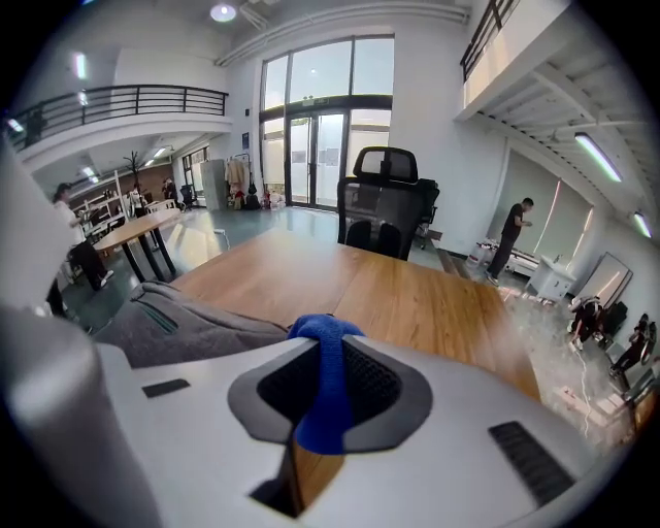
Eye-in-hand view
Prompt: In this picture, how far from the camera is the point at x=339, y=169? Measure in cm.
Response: approx. 338.6cm

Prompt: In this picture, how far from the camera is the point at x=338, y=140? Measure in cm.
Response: approx. 308.0cm

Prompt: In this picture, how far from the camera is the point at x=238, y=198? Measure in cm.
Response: approx. 408.3cm

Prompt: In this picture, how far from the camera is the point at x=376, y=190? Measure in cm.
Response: approx. 81.6cm

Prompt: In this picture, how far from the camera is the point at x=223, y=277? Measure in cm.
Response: approx. 40.1cm

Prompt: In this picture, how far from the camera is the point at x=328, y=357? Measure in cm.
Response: approx. 9.3cm

